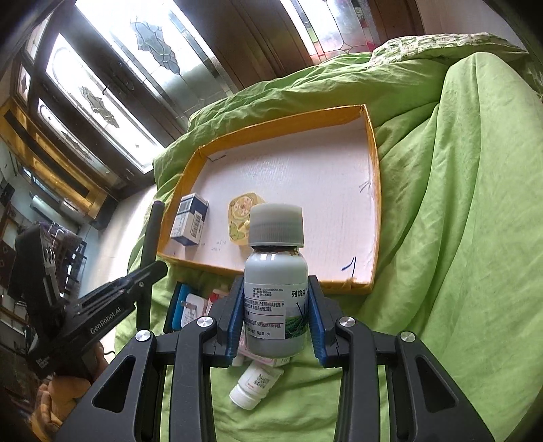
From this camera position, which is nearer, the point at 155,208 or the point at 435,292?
the point at 435,292

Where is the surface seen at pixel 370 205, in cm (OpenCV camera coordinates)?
(10.4, -2.7, 20.6)

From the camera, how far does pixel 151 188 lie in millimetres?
1720

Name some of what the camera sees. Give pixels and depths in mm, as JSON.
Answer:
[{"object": "grey bottle", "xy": [275, 272], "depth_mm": 93}, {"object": "white plug adapter", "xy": [190, 308], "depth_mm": 234}, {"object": "small white bottle", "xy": [256, 385], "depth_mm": 157}]

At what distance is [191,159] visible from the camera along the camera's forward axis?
0.358 meters

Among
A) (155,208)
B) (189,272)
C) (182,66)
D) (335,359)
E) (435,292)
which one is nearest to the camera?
(335,359)

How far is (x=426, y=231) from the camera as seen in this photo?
14.8cm

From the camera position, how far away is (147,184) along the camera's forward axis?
178.4cm

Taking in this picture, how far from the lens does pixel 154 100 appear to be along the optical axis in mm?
975

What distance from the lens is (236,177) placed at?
0.328m

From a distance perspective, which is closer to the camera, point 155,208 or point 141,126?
point 155,208

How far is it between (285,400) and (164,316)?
0.216 m

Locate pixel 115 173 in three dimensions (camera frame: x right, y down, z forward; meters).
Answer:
(-1.665, -0.595, 1.678)

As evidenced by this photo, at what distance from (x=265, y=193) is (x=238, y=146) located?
0.135 m

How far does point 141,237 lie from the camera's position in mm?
367

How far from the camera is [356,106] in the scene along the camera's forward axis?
0.222 meters

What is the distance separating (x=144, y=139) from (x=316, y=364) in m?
1.742
